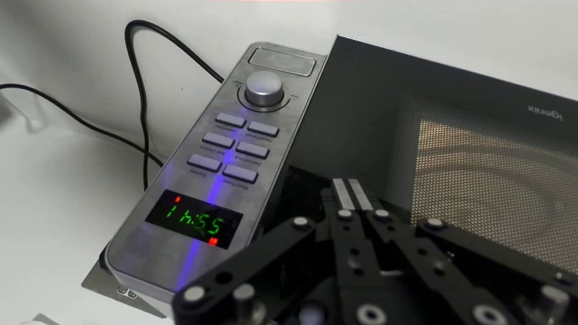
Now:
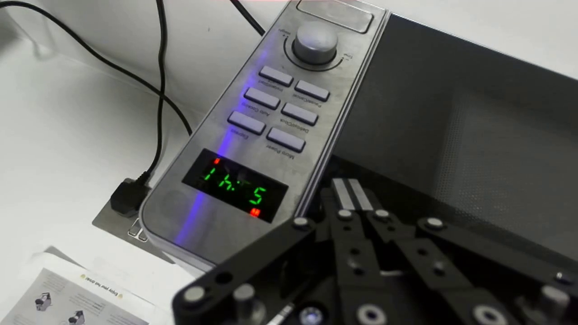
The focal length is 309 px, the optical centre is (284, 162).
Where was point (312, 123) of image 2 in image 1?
[264, 156]
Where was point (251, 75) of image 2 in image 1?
[208, 122]
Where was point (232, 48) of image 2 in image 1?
[204, 102]
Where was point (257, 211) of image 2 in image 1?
[215, 240]
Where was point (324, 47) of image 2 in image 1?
[271, 91]
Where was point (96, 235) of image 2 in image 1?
[85, 296]
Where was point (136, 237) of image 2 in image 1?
[126, 294]
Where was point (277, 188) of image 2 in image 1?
[233, 217]
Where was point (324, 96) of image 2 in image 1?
[274, 133]
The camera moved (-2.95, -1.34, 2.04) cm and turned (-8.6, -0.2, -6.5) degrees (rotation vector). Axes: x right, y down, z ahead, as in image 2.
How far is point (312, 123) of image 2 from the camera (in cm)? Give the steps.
Match in image 1: (264, 156)
Lens distortion: small
Corrected for the turn = (264, 156) rotated by (8.6, 0.2, 6.5) degrees = (268, 107)
Parallax in x = 268 - 312 = -44 px
Pixels from centre = 268 - 284 = -16 px
Depth = (focal length * move right - pixels from centre * move ahead) / parallax = (309 * (-2.95) - (-16) * 2.04) / (-44) = (-911.55 - (-32.64)) / (-44) = -878.91 / (-44) = 20.0 cm
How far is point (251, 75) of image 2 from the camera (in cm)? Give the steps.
Match in image 1: (208, 122)
Lens distortion: small
Corrected for the turn = (208, 122) rotated by (8.6, 0.2, 6.5) degrees = (214, 65)
Parallax in x = 214 - 251 = -37 px
Pixels from centre = 214 - 284 = -70 px
Depth = (focal length * move right - pixels from centre * move ahead) / parallax = (309 * (-2.95) - (-70) * 2.04) / (-37) = (-911.55 - (-142.8)) / (-37) = -768.75 / (-37) = 20.8 cm
